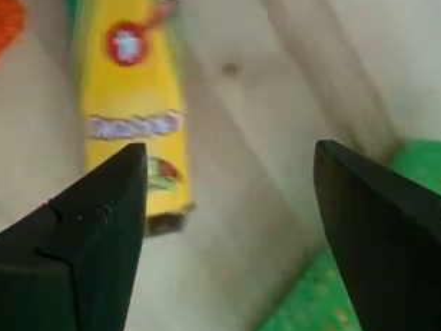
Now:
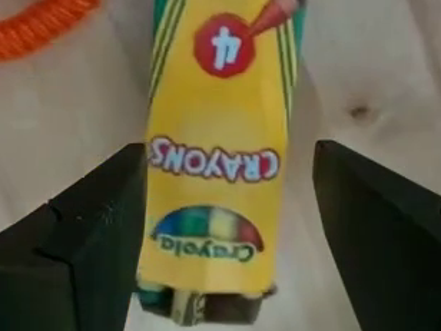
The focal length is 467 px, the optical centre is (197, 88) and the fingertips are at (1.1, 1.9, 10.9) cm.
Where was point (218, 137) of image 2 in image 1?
[134, 109]
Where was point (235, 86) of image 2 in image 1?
[139, 71]
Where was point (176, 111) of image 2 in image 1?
[100, 96]
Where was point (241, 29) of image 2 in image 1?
[136, 30]
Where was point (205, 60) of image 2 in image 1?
[114, 57]
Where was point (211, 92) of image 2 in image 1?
[122, 78]
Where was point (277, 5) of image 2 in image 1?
[159, 9]
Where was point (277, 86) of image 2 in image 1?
[169, 66]
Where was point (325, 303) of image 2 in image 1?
[232, 207]
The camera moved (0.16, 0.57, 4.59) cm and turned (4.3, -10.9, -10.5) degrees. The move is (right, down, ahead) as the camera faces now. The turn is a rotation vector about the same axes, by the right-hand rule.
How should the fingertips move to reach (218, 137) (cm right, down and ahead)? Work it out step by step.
In image 1: (134, 109)
Lens distortion: small
Without the rotation = (134, 109) rotated by (-4.3, 10.9, 10.5) degrees = (217, 140)
Shift in y = 140 − 137 = 3 px, too small to triangulate
Depth by eye ≈ 11.1 cm
Right of the camera = (x − centre x) × depth ÷ focal length = (218 − 197) × 11.1 ÷ 467 = 0.5 cm
Down from the camera = (y − centre y) × depth ÷ focal length = (137 − 88) × 11.1 ÷ 467 = 1.2 cm
Offset = (right, down, depth) − fingertips = (0.5, 1.2, 11.1) − (1.1, 1.9, 10.9) = (-0.6, -0.7, 0.2) cm
Between the fingers? yes
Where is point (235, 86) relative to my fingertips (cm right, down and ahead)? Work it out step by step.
In image 1: (139, 71)
Lens distortion: small
Without the rotation = (139, 71) rotated by (-4.3, 10.9, 10.5) degrees = (229, 104)
Shift in y = 104 − 86 = 18 px
Pixels from centre = 104 − 88 = 16 px
Depth = (focal length × move down − pixels from centre × move ahead) ÷ shift = (467 × 0.57 − 16 × 4.59) ÷ 18 = (266.19 − 73.44) ÷ 18 = 192.75 ÷ 18 = 10.7 cm
Right of the camera = (x − centre x) × depth ÷ focal length = (235 − 197) × 10.7 ÷ 467 = 0.9 cm
Down from the camera = (y − centre y) × depth ÷ focal length = (86 − 88) × 10.7 ÷ 467 = 0.0 cm
Offset = (right, down, depth) − fingertips = (0.9, 0.0, 10.7) − (1.1, 1.9, 10.9) = (-0.2, -1.9, -0.2) cm
Between the fingers? no
